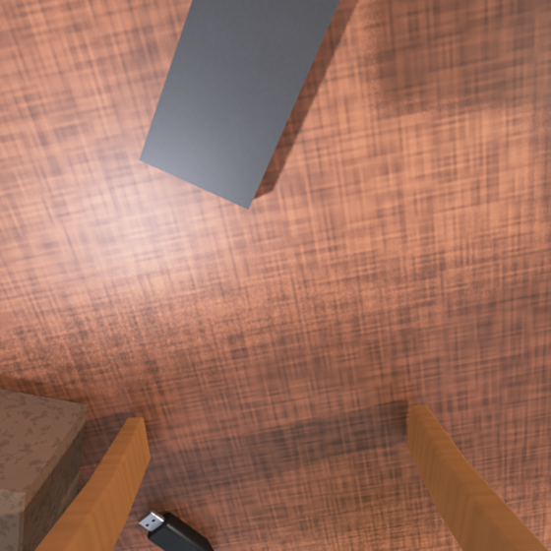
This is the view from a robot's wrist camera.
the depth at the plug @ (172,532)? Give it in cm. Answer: About 14.6 cm
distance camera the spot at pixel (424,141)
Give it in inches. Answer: About 4.3 in
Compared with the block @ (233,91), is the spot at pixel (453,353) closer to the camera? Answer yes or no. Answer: No
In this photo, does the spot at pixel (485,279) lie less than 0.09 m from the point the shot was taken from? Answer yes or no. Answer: No
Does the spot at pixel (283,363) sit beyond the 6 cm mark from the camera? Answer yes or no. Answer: Yes
